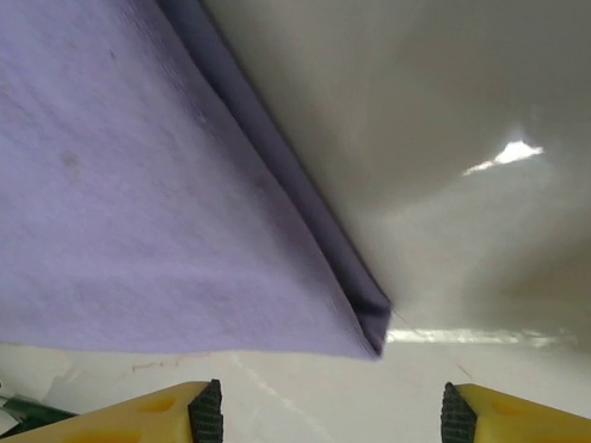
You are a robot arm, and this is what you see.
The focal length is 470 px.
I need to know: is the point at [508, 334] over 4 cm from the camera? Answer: Yes.
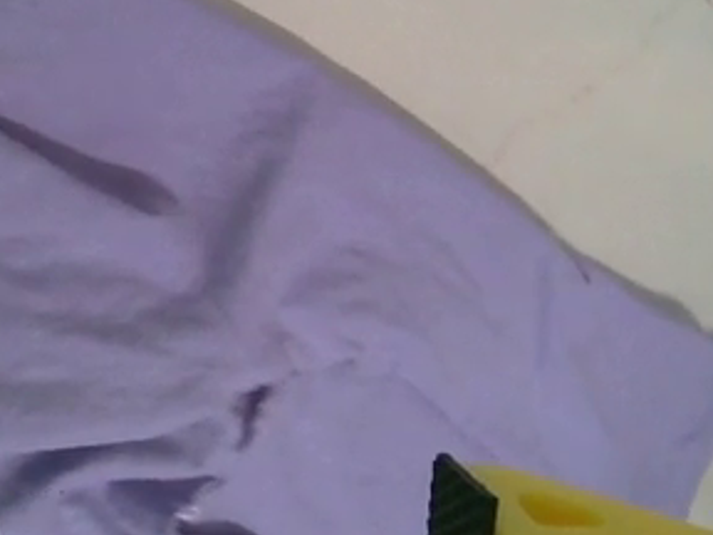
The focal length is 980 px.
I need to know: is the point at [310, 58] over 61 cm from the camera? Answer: No.
